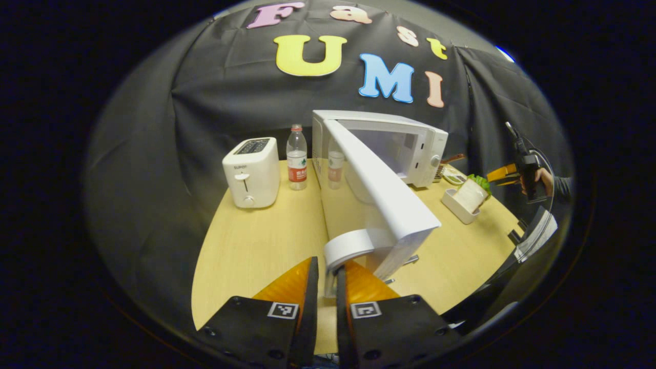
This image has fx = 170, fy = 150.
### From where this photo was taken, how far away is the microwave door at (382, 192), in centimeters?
approximately 12.0 cm

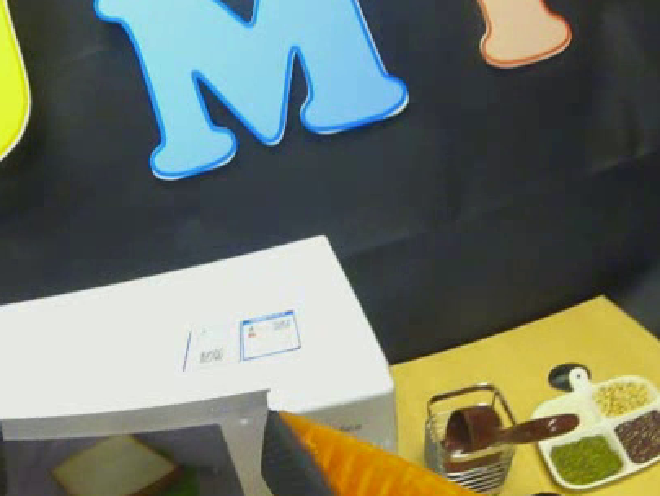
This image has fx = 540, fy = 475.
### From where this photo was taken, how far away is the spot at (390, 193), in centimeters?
approximately 66.3 cm

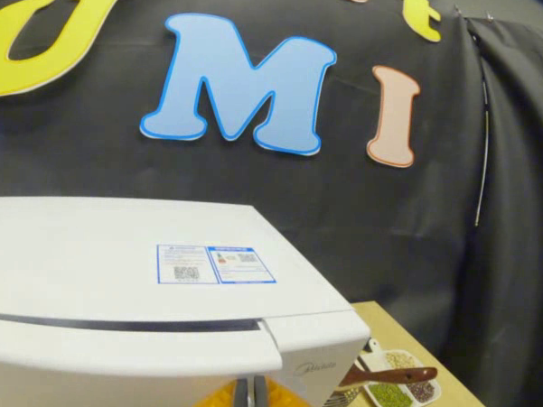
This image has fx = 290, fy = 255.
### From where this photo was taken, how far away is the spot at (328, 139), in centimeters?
approximately 61.8 cm

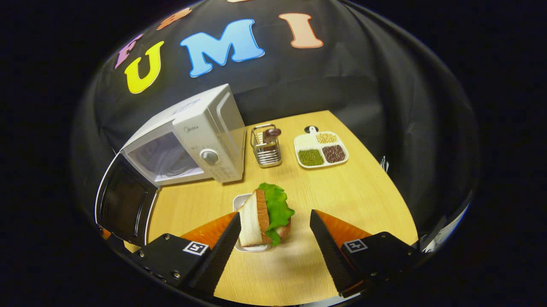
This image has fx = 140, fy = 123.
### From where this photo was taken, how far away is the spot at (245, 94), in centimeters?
approximately 51.6 cm

